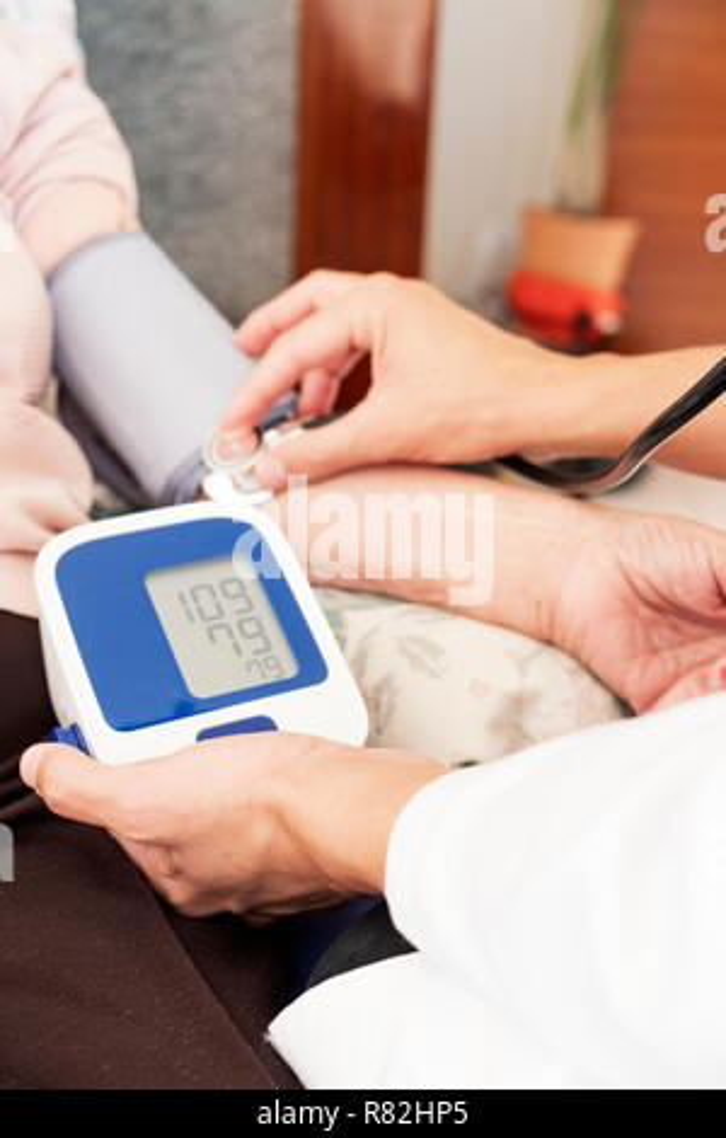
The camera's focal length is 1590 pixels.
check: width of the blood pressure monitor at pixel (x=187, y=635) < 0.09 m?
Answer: no
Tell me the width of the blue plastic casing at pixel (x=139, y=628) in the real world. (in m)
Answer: 0.094
